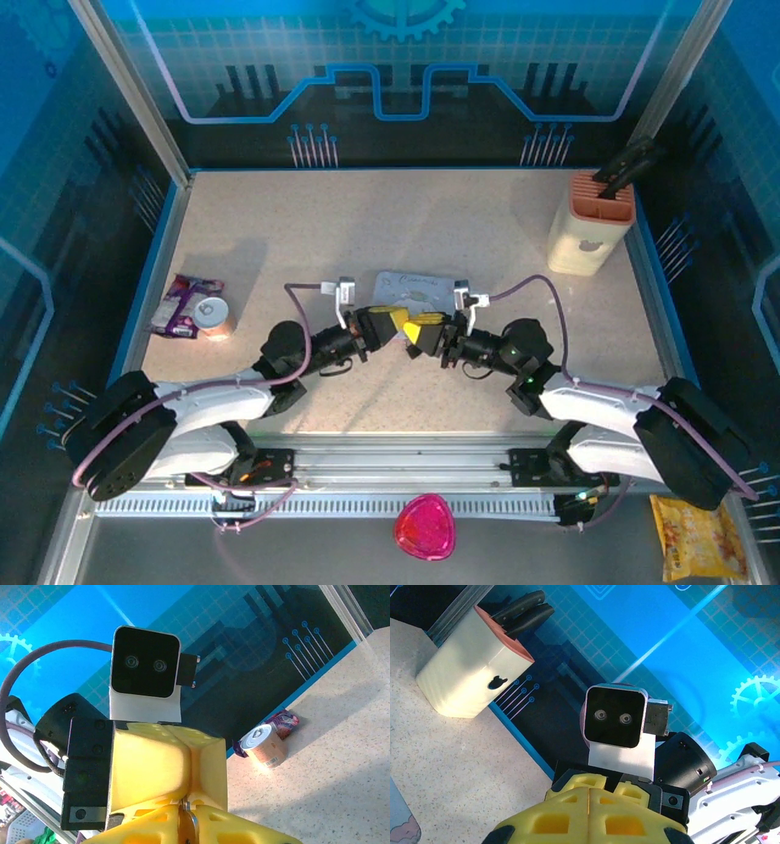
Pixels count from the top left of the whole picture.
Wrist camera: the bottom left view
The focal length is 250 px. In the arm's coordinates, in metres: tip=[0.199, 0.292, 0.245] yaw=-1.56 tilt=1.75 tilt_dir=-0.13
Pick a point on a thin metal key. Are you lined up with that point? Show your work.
Thin metal key: pixel (187, 832)
Going straight down, the gripper lands at: (188, 817)
Offset right in the image ≈ 0.003 m
Offset up in the image ≈ -0.014 m
Image right, in the arm's axes = (cos(yaw), sin(yaw)) = (cos(-1.56), sin(-1.56)) = (0.011, -1.000)
Image up, in the arm's axes = (-sin(yaw), cos(yaw)) = (1.000, 0.011)
Move = offset right · image right + offset up · image up = 0.003 · (0.011, -1.000) + (-0.014) · (1.000, 0.011) = (-0.014, -0.003) m
New position = tip + move = (0.199, 0.292) + (-0.014, -0.003) = (0.185, 0.289) m
Distance to move = √((-0.014)² + (-0.003)²) = 0.014 m
Lined up (within 0.02 m)? 0.014 < 0.02, so yes
